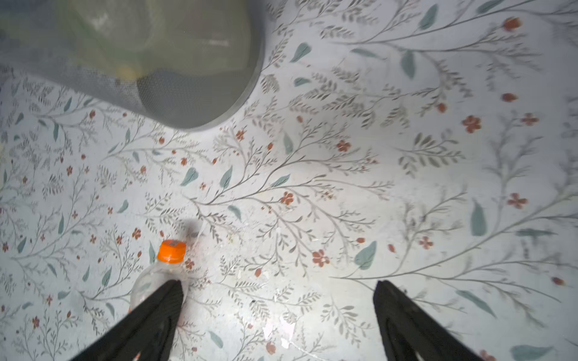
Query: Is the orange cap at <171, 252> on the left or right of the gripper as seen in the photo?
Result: Left, I think.
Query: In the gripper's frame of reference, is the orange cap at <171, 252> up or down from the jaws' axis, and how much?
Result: It's 0.098 m down.
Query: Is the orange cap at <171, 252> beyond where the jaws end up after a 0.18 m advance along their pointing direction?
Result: no
